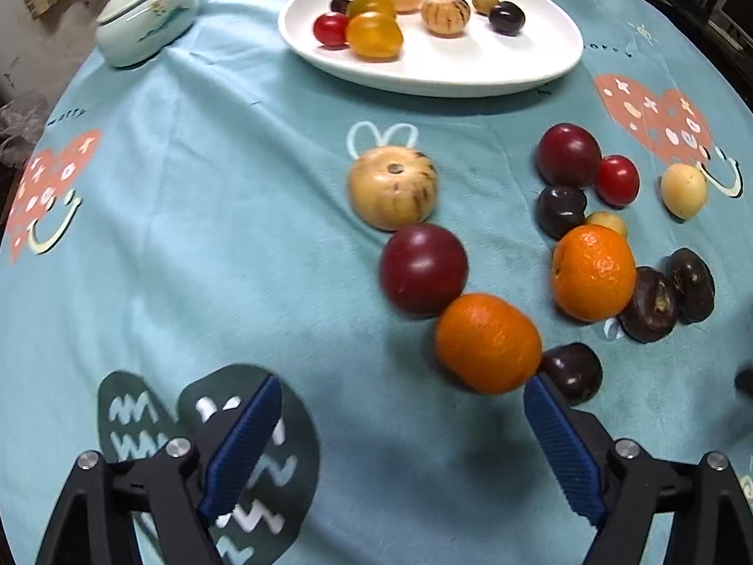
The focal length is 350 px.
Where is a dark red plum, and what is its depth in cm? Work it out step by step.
Position in the image: (423, 269)
Edges: (401, 312), (444, 228)
Apparent size = sqrt((444 - 401)^2 + (312 - 228)^2) = 94 px
True size ≈ 4.0 cm
Depth = focal length * true size / apparent size = 350 * 4.0 / 94 = 14.9 cm
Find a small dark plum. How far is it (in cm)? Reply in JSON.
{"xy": [571, 373], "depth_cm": 13.5}
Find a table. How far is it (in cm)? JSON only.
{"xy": [184, 215], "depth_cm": 18.3}
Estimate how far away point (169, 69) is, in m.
0.241
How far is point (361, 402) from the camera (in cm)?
15.0
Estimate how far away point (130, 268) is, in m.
0.169
